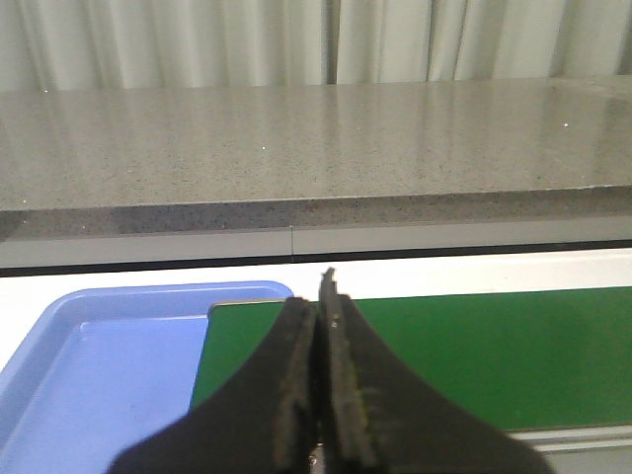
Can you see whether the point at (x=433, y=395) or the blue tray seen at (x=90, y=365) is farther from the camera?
The blue tray seen at (x=90, y=365)

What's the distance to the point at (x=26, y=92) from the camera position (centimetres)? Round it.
116 centimetres

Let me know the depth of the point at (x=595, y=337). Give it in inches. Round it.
16 inches

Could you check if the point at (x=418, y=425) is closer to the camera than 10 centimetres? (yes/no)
Yes

